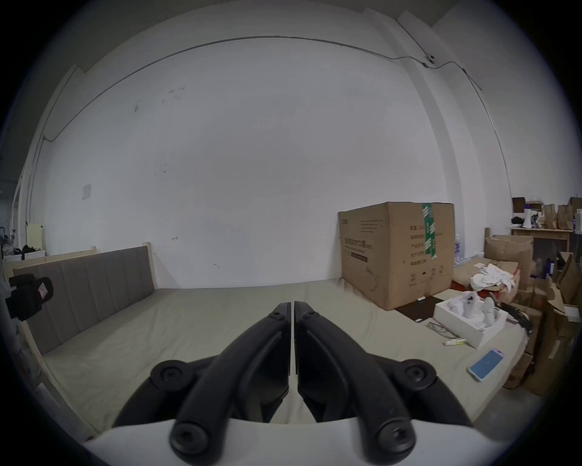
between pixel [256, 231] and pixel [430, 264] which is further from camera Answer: pixel [256, 231]
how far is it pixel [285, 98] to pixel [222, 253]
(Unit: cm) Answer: ~136.6 cm
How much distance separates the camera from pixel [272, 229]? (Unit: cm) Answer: ~120.9 cm
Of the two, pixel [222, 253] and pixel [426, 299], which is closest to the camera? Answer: pixel [426, 299]
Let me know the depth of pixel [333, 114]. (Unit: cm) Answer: ~122.2 cm
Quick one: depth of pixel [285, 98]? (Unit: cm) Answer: ~117.9 cm
